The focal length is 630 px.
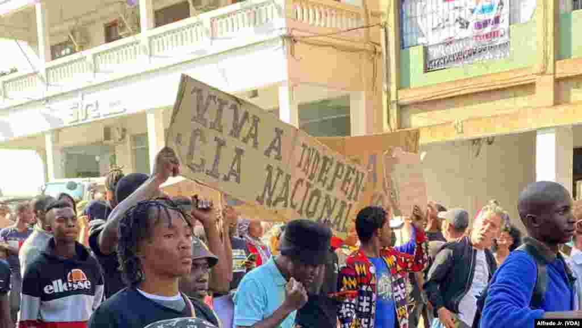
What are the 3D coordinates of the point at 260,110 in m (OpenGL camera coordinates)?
(-0.21, 0.36, -4.20)

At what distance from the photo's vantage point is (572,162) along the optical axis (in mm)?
11758

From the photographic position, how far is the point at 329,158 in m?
4.69

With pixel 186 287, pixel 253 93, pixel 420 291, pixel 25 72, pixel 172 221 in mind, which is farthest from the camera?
pixel 25 72

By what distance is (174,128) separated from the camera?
11.9ft

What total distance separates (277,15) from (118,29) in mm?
7910

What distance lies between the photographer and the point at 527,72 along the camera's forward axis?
10.9m

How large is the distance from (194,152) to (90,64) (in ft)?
43.9

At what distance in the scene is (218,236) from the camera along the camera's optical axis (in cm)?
343

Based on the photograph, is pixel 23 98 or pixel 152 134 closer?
pixel 152 134

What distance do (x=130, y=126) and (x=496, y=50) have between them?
38.9 ft

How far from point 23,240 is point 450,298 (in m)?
4.83

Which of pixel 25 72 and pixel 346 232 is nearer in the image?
pixel 346 232

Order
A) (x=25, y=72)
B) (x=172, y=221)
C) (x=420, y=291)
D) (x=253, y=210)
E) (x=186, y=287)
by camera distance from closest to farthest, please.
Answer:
(x=172, y=221)
(x=186, y=287)
(x=253, y=210)
(x=420, y=291)
(x=25, y=72)

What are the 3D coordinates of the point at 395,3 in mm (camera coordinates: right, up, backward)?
(2124, 3252, -12703)

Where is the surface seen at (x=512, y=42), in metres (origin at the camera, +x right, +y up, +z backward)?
(3.96, 2.16, -11.18)

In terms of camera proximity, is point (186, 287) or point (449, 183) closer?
point (186, 287)

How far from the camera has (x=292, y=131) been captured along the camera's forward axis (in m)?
4.44

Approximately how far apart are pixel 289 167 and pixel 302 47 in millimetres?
8039

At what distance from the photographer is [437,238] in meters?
6.78

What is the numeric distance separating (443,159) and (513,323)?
11744 millimetres

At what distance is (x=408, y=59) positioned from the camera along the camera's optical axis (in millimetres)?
12672

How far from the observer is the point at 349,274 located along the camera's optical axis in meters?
3.89
